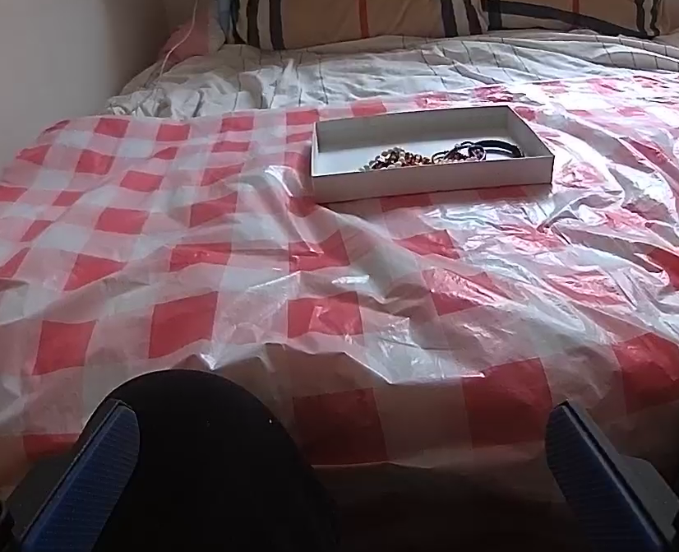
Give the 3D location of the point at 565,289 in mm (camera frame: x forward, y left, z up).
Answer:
(390, -187, -12)

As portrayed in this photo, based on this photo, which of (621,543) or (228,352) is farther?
(228,352)

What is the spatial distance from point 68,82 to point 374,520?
3.345 ft

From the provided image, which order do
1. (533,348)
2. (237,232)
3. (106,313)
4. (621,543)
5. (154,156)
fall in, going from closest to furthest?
1. (621,543)
2. (533,348)
3. (106,313)
4. (237,232)
5. (154,156)

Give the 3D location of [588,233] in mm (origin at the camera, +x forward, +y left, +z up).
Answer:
(465, -250, 42)

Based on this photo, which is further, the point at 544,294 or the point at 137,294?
the point at 137,294

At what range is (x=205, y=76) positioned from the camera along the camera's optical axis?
1061 mm

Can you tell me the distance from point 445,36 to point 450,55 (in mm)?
145

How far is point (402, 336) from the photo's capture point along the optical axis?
357mm

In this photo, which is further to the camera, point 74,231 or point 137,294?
point 74,231

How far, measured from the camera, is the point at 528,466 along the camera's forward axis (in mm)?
298

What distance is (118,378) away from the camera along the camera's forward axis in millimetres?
353

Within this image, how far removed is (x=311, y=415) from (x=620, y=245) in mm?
327

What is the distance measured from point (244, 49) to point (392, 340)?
1.056 m

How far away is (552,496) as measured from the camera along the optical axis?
0.306 metres

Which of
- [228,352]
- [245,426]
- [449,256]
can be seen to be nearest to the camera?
[245,426]

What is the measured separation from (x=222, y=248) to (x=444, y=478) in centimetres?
30.1

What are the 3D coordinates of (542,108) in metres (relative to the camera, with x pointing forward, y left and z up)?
(0.756, -0.336, 0.275)

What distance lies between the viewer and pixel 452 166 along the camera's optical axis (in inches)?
21.84

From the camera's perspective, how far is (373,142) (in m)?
0.702

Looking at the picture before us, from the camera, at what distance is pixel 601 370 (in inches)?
12.08

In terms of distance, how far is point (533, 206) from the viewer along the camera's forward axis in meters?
0.531

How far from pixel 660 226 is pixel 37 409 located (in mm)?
595
